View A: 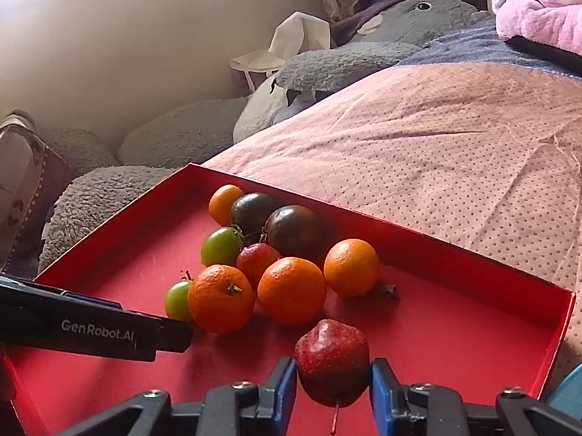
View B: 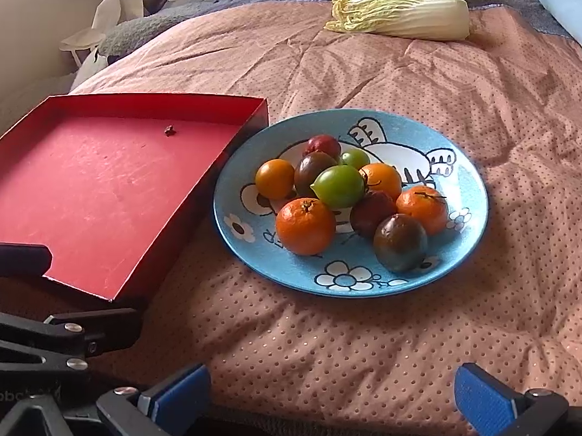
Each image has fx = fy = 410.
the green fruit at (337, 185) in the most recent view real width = 0.032 m
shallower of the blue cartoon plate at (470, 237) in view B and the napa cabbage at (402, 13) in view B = the blue cartoon plate
